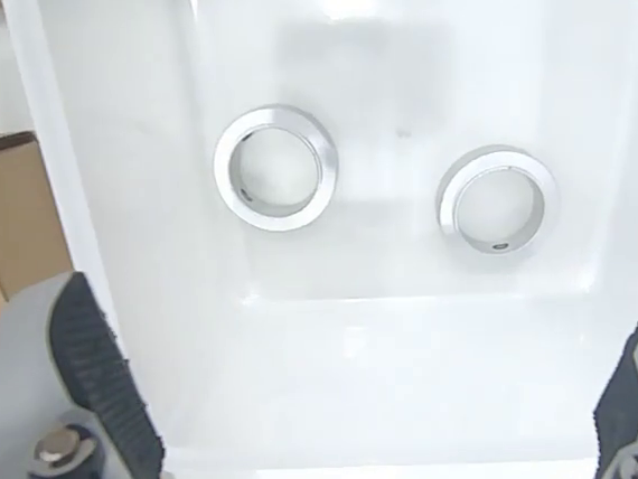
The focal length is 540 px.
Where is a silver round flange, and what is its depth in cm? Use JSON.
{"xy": [300, 124], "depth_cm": 20.5}
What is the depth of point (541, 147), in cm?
22.0
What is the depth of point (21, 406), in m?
0.081
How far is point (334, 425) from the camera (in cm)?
28.4
